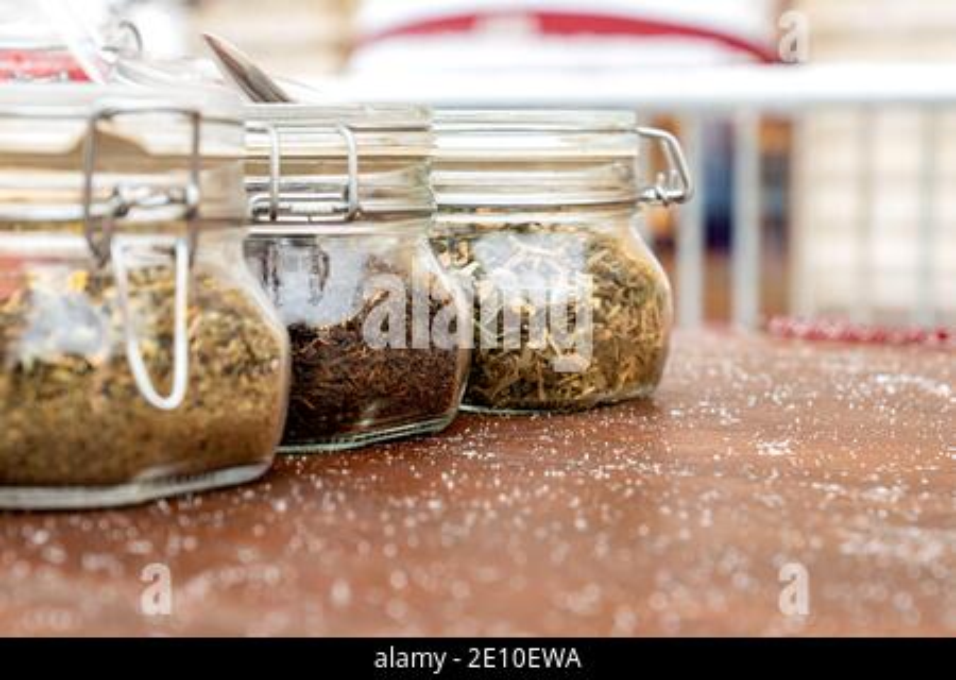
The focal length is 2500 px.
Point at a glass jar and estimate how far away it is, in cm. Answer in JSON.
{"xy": [353, 270], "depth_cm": 82.4}
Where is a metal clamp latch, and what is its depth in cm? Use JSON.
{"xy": [117, 249], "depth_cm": 72.9}
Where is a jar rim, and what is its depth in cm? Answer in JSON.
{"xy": [534, 158], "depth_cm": 89.7}
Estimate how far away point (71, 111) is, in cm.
72.1
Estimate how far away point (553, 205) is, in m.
0.903
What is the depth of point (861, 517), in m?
0.729
